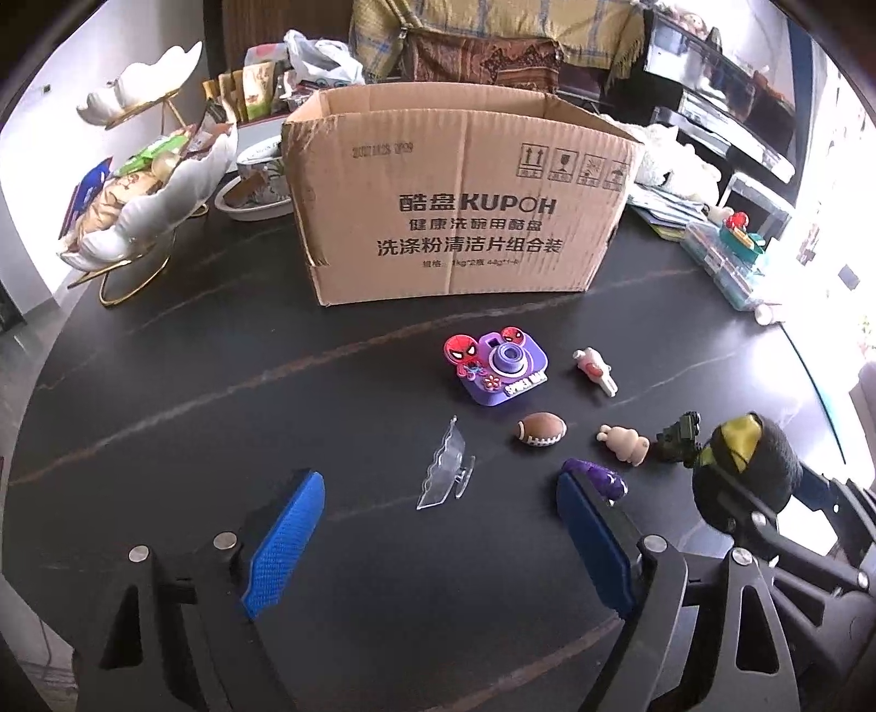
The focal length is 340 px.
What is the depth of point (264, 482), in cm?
18.0
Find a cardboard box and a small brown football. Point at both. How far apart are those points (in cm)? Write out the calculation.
Cardboard box: pixel (424, 189), depth ≈ 18.3 cm
Small brown football: pixel (540, 429), depth ≈ 18.9 cm
Gap across the image ≈ 16.0 cm
Depth gap = 18.9 - 18.3 = 0.6 cm
Total distance = √(gap across the image² + depth gap²) = √(16.0² + 0.6²) = 16.0 cm
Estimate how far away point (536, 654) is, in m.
0.132
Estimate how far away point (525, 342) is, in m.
0.224
